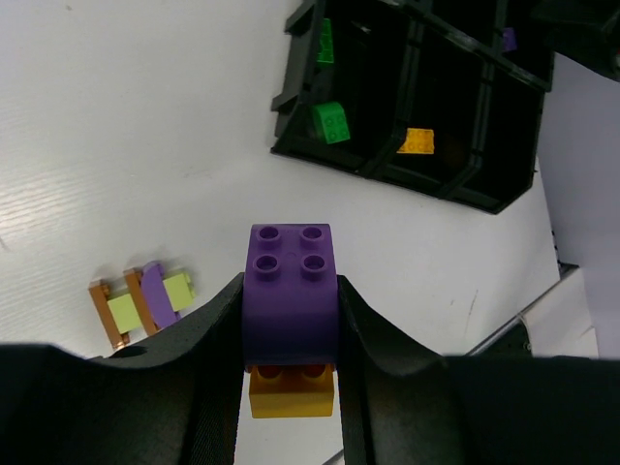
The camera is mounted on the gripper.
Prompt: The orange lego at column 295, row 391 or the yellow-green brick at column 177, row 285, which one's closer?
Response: The orange lego

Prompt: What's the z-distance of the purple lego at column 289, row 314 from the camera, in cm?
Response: 12.0 centimeters

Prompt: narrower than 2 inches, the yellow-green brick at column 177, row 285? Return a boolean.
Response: True

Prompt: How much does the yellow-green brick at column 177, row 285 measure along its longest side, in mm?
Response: 32 millimeters

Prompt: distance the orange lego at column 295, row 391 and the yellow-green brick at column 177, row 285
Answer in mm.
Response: 246 millimeters

